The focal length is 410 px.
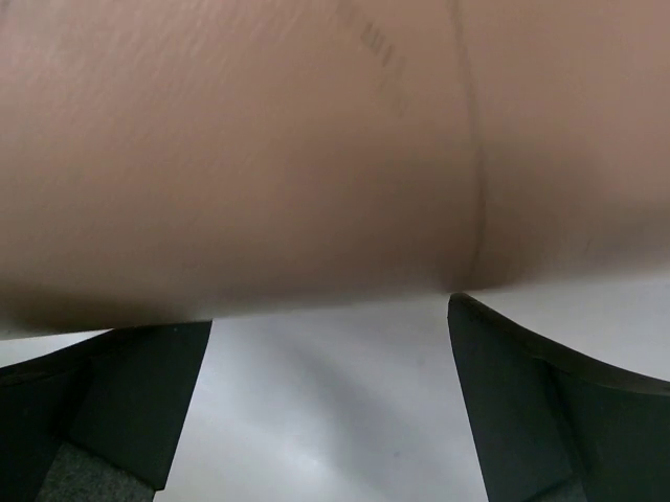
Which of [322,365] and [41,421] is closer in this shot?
[41,421]

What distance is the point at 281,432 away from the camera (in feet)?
0.870

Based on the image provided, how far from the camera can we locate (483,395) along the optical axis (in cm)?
11.1

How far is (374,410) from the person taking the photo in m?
0.268

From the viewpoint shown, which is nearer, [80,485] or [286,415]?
[80,485]

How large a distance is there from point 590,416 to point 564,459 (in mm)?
13

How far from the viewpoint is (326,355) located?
0.876 feet

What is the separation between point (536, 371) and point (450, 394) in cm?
20.5

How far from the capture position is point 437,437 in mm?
269

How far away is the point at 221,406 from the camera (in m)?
0.264

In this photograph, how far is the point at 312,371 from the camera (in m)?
0.267

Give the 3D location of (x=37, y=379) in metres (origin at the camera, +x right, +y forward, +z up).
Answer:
(-0.053, 0.070, -0.023)

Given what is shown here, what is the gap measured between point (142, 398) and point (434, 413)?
21.4 centimetres

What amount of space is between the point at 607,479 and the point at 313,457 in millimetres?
234

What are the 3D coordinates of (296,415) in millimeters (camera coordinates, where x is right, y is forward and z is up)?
(-31, 266, -109)

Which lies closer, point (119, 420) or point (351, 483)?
point (119, 420)

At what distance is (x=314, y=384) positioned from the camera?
0.266 metres

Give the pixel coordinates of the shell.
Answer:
(262, 145)
